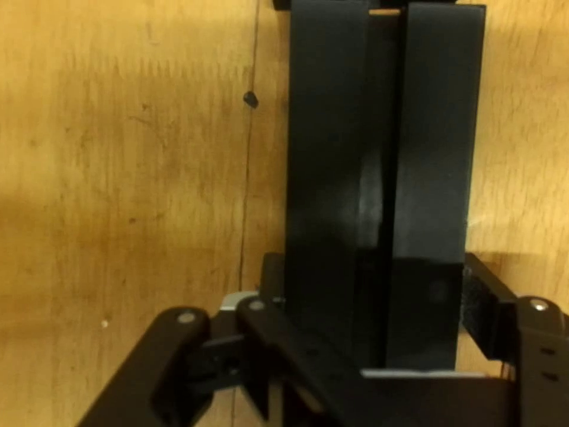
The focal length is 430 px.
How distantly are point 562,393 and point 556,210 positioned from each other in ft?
0.338

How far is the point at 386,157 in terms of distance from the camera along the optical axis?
0.155 meters

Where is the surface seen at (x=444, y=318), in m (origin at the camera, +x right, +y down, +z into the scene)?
(0.057, 0.037, 0.155)

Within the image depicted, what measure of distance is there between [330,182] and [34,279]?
0.410 feet

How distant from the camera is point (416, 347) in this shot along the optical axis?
0.514ft

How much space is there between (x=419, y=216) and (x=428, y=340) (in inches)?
1.79

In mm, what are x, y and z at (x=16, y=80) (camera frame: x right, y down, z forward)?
(-101, -50, 166)

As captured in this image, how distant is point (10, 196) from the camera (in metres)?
0.172

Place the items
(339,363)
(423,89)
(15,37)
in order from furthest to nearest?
1. (15,37)
2. (423,89)
3. (339,363)

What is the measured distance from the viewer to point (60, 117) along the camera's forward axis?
0.167 metres

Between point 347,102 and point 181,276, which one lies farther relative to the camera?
point 181,276

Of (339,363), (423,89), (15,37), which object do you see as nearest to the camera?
(339,363)

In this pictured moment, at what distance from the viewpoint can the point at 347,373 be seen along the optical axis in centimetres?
8.8

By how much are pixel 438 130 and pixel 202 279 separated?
10.4 cm

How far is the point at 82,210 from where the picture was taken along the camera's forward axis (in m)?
0.171

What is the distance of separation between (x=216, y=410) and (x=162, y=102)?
125 millimetres

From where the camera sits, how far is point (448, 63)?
142mm

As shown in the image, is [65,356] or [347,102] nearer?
[347,102]

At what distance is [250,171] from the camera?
0.167 m

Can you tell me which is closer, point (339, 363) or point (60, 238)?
point (339, 363)

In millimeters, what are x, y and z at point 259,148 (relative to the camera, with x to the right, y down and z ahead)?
(-10, -25, 165)

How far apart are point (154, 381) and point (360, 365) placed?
3.81 inches

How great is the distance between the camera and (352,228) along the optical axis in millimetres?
149
